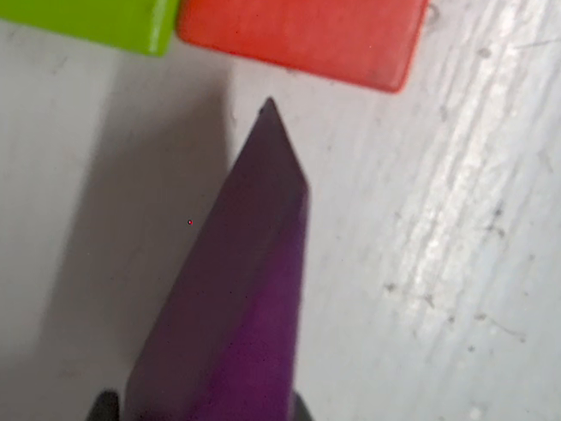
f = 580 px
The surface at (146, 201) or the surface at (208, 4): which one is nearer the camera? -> the surface at (208, 4)
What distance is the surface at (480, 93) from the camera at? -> 10.6 cm
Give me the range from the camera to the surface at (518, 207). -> 11.5 cm
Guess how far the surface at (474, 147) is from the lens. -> 11.0 cm
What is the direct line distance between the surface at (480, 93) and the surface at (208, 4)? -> 5.9 cm
